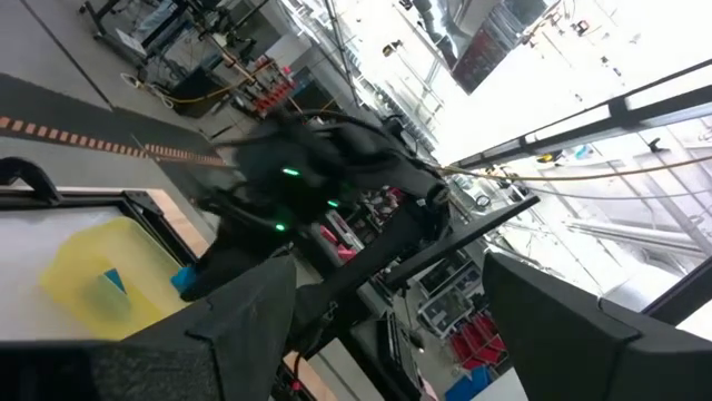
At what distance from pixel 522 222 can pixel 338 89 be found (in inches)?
116.17

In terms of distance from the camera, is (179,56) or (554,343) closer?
(554,343)

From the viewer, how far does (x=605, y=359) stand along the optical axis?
0.061m

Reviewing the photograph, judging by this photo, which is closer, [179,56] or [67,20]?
[67,20]

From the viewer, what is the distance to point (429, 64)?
184.76 inches

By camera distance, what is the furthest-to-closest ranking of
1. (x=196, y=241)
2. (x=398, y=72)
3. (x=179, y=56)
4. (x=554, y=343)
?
(x=398, y=72) → (x=179, y=56) → (x=196, y=241) → (x=554, y=343)

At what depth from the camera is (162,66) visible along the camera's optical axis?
12.646 ft

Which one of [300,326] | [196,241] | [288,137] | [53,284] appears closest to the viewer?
[288,137]

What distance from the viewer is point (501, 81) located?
3436 millimetres

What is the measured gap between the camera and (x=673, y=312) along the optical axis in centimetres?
54.0

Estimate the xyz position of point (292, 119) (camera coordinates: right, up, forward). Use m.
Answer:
(-0.061, 0.077, 0.329)

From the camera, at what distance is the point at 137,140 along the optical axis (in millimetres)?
2690

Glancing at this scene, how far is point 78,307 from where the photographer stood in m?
0.420

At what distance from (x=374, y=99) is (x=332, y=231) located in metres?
4.093

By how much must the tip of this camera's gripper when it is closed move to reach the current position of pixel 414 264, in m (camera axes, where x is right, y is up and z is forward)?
(0.138, -0.144, 0.859)

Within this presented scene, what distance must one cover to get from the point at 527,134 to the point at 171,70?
370.4 centimetres

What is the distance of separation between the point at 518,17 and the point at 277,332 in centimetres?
302.5

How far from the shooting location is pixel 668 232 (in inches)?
122.53

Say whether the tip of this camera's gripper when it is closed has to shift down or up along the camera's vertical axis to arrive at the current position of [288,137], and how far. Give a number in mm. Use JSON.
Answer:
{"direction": "up", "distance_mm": 78}

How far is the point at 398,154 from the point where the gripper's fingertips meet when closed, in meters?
0.282

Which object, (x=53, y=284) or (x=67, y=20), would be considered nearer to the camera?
(x=53, y=284)

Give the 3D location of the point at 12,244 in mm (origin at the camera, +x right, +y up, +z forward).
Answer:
(-400, -47, 412)

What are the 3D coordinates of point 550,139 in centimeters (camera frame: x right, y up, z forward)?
(132.4, 44.3, 248.3)

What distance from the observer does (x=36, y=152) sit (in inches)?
70.03

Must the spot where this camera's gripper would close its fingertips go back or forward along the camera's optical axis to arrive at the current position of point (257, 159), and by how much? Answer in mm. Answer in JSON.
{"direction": "forward", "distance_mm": 214}

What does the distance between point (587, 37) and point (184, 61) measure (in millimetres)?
4046

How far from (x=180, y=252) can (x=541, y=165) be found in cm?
407.3
